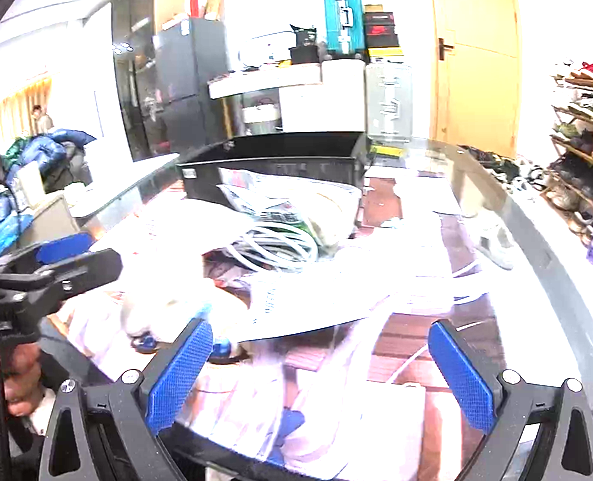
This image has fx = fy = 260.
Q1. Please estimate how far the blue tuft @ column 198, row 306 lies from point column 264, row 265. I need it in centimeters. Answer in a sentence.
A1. The Euclidean distance from the blue tuft @ column 198, row 306 to point column 264, row 265 measures 7 cm.

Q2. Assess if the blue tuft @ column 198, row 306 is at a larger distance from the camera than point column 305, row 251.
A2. no

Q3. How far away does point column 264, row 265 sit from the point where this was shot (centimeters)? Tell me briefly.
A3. The camera depth at point column 264, row 265 is 19 cm.

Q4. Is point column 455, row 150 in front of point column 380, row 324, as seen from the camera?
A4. no

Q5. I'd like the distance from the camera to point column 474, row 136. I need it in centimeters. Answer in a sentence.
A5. The distance from the camera to point column 474, row 136 is 189 cm.

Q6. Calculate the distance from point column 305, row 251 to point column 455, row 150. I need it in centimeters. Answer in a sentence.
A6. Going straight from point column 305, row 251 to point column 455, row 150 covers 52 cm.

